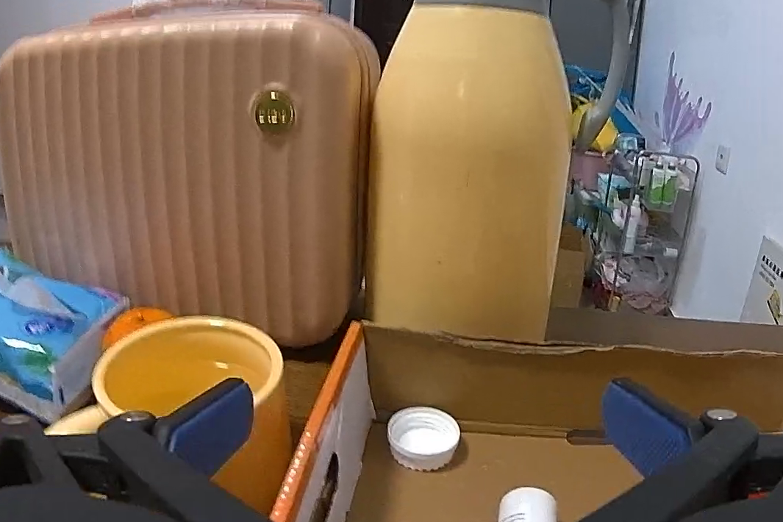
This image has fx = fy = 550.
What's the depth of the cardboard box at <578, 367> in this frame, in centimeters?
30.6 centimeters
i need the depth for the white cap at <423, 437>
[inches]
11.7 inches
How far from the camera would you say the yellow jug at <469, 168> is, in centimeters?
33.0 centimeters
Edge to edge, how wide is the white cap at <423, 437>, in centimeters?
4.1 centimeters
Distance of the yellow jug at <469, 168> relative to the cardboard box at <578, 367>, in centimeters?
13.5 centimeters
